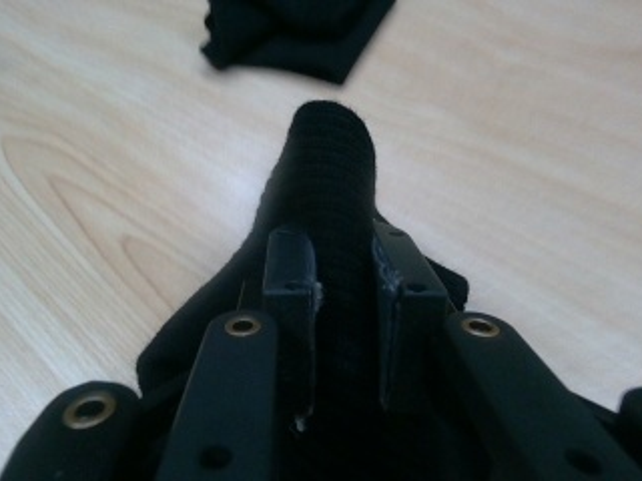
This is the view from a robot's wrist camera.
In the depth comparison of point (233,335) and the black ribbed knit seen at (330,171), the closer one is point (233,335).
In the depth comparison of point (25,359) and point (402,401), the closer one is point (402,401).
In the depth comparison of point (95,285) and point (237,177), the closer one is point (95,285).
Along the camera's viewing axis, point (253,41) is 209 mm out.
